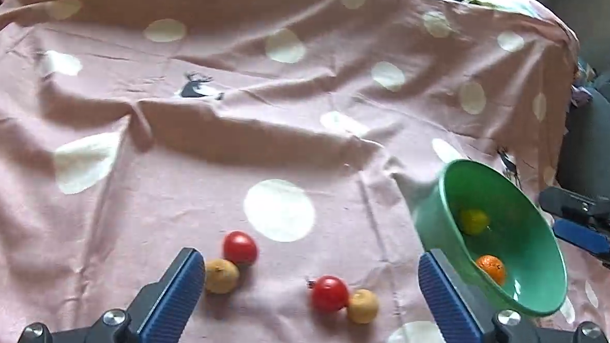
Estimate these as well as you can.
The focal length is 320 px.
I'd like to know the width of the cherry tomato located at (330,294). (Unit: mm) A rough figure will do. 28 mm.
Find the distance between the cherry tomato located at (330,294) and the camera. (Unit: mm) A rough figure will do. 226 mm.
